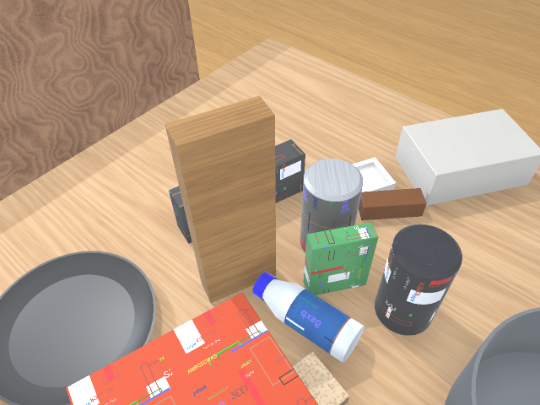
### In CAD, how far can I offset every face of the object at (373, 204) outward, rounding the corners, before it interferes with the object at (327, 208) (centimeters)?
3.0

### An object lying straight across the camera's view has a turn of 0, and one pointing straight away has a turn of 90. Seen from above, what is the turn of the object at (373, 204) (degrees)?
4

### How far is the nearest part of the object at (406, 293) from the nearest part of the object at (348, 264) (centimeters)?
1.8

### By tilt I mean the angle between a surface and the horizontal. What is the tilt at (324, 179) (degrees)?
0

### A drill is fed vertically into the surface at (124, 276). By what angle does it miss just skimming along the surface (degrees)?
66

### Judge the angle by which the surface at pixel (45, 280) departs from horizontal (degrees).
23

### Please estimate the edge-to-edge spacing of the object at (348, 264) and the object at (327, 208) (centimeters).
1.8

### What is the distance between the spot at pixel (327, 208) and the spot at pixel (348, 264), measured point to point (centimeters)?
6.8

